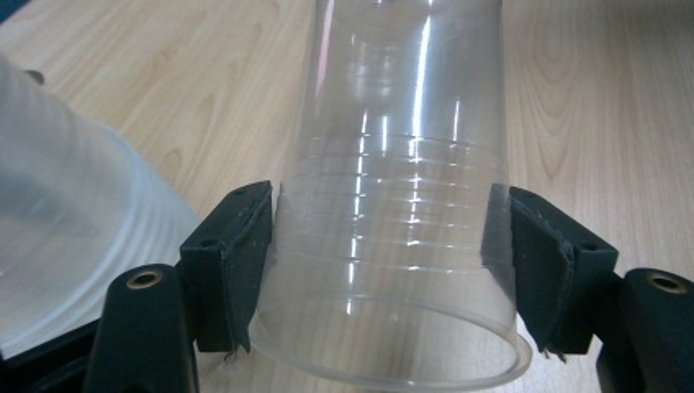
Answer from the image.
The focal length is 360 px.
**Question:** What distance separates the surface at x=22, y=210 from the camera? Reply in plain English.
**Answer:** 7.3 centimetres, roughly.

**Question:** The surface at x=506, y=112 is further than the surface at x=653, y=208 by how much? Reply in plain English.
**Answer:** Looks like 4.1 centimetres.

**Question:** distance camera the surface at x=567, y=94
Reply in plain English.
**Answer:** 22.1 centimetres or so.

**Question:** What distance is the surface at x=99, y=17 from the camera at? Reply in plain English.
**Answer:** 32.2 centimetres, roughly.

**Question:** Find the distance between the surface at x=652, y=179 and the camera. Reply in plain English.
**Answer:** Approximately 18.6 centimetres.

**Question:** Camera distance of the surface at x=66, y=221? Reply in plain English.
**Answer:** 8.1 centimetres from the camera.

